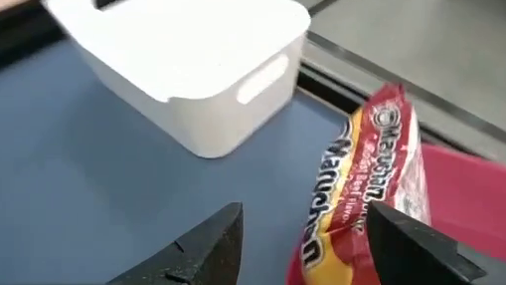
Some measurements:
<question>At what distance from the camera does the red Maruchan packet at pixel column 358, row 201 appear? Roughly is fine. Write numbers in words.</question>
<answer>fifteen centimetres</answer>
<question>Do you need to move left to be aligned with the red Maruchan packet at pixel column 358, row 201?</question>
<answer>no</answer>
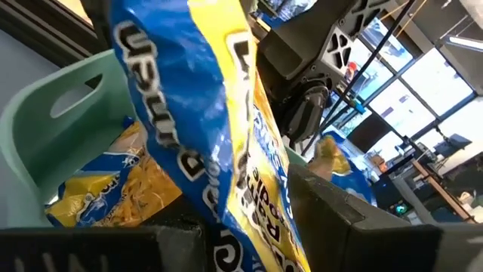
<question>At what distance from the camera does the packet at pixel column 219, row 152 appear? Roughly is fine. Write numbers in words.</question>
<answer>six centimetres</answer>
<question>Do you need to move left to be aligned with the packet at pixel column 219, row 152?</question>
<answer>yes</answer>
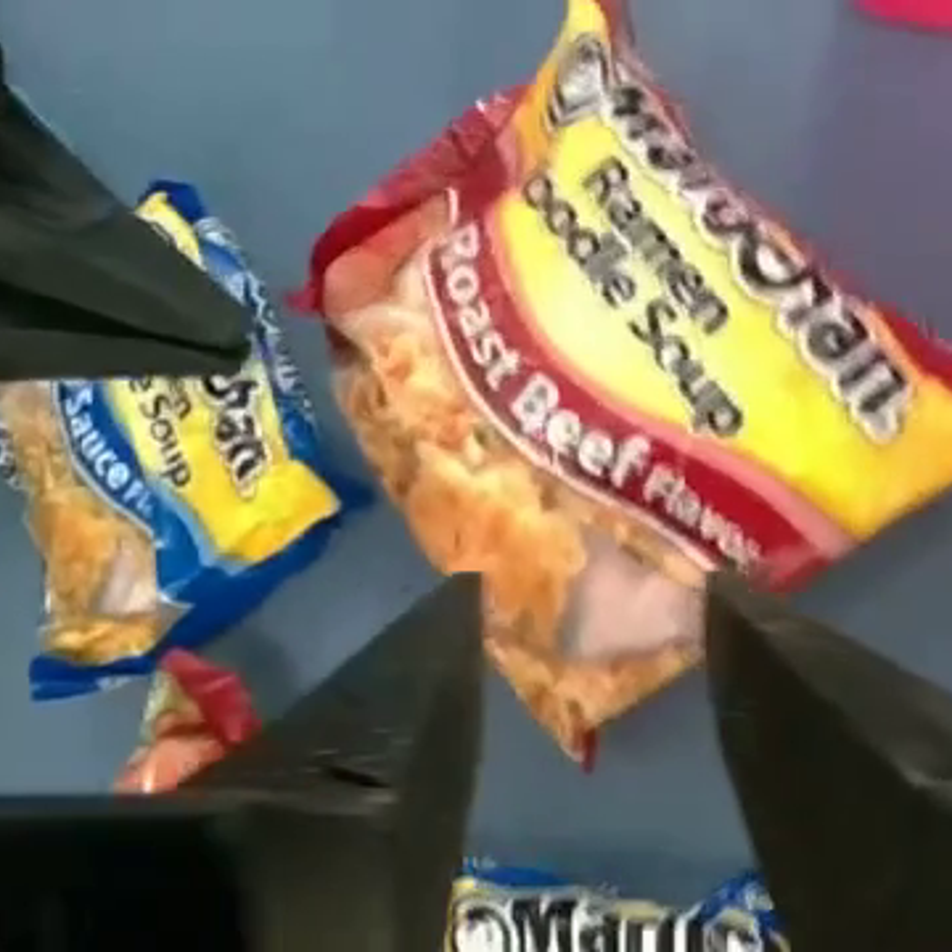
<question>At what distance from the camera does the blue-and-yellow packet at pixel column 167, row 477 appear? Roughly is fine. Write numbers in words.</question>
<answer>twenty-three centimetres</answer>
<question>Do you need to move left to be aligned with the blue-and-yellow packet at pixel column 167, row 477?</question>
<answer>yes</answer>
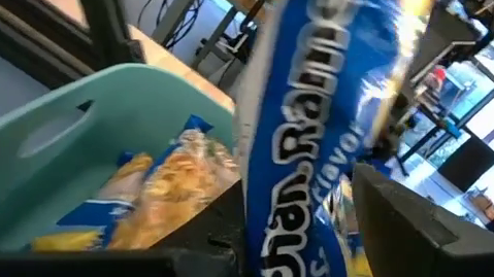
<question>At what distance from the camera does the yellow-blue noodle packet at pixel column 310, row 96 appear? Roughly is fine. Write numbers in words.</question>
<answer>seven centimetres</answer>
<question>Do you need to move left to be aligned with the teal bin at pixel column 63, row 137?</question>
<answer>yes</answer>
